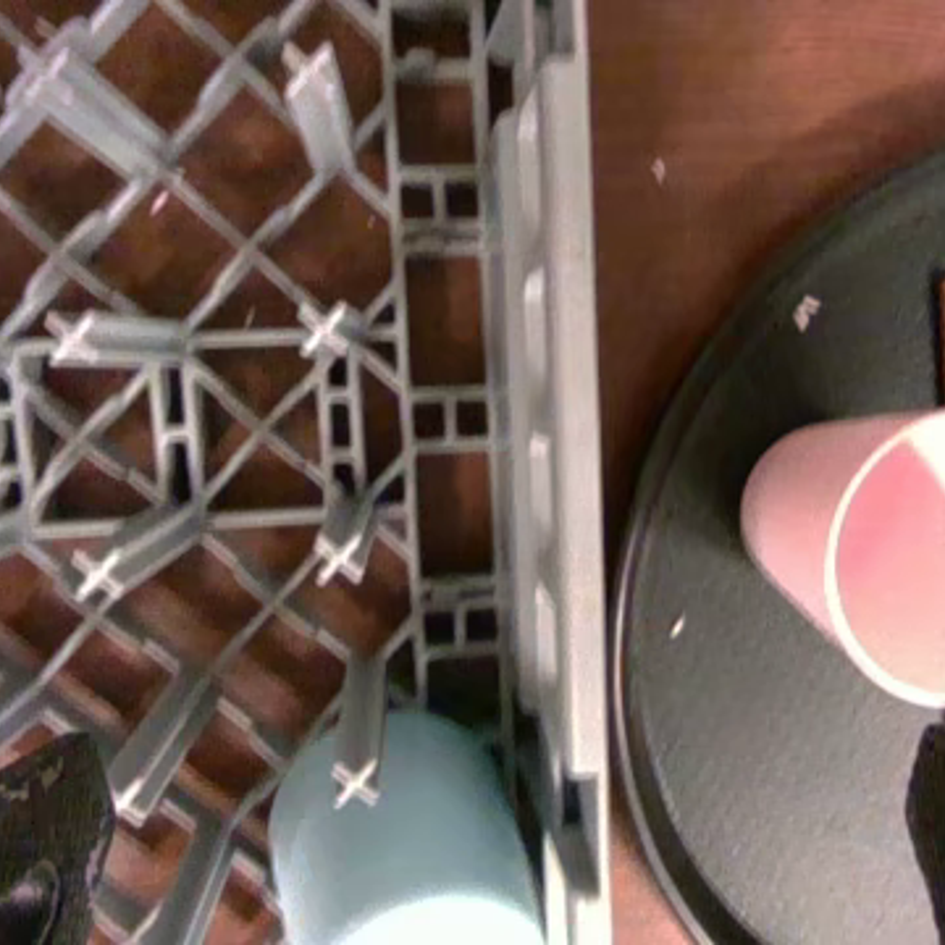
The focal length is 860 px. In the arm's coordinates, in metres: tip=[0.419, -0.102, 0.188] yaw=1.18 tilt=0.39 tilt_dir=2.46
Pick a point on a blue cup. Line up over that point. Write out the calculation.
Blue cup: at (400, 870)
Where the gripper would land: (445, 532)
Error right in the image ≈ -0.014 m
Error up in the image ≈ -0.068 m
Image right, in the arm's axes = (cos(yaw), sin(yaw)) = (cos(1.18), sin(1.18)) = (0.381, 0.925)
Image up, in the arm's axes = (-sin(yaw), cos(yaw)) = (-0.925, 0.381)
Move = error right · image right + error up · image up = -0.014 · (0.381, 0.925) + (-0.068) · (-0.925, 0.381) = (0.058, -0.039) m
Goal = tip + move = (0.419, -0.102) + (0.058, -0.039) = (0.477, -0.141) m
Length of the move = √(0.058² + (-0.039)²) = 0.070 m
Lined up before the move (within 0.02 m)? 0.070 ≥ 0.02, so no
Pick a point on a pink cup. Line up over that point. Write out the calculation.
Pink cup: at (914, 523)
Where the gripper would land: (445, 532)
Error right in the image ≈ 0.140 m
Error up in the image ≈ 0.007 m
Image right, in the arm's axes = (cos(yaw), sin(yaw)) = (cos(1.18), sin(1.18)) = (0.381, 0.925)
Image up, in the arm's axes = (-sin(yaw), cos(yaw)) = (-0.925, 0.381)
Move = error right · image right + error up · image up = 0.140 · (0.381, 0.925) + 0.007 · (-0.925, 0.381) = (0.047, 0.132) m
Goal = tip + move = (0.419, -0.102) + (0.047, 0.132) = (0.466, 0.030) m
Length of the move = √(0.047² + 0.132²) = 0.140 m
Lined up before the move (within 0.02 m)? 0.140 ≥ 0.02, so no
